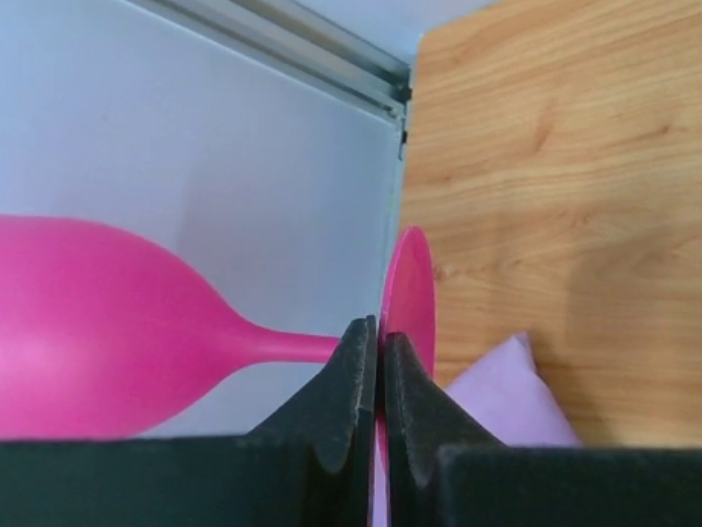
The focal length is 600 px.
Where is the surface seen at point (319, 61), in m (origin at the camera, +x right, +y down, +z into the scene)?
(-0.020, -0.128, 0.379)

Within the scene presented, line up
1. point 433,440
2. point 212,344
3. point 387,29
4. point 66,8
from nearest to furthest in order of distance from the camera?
point 433,440 → point 212,344 → point 66,8 → point 387,29

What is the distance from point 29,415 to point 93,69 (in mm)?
201

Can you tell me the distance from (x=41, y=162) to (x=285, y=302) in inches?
6.08

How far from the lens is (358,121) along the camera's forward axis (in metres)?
0.41

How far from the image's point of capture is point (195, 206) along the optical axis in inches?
13.46

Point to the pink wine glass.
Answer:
(26, 328)

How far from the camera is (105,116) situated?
312 mm

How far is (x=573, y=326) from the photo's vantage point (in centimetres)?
25.2

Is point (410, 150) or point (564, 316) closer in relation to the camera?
point (564, 316)

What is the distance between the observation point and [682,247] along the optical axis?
0.728ft

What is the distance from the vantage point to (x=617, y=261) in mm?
242

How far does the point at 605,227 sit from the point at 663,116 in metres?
0.05

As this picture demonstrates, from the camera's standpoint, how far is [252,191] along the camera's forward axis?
364 mm

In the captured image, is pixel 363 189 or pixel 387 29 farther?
pixel 363 189

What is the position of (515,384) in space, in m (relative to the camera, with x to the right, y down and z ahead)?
(0.069, 0.051, 0.246)

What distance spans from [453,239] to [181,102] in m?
0.17

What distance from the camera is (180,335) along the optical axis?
0.18 metres
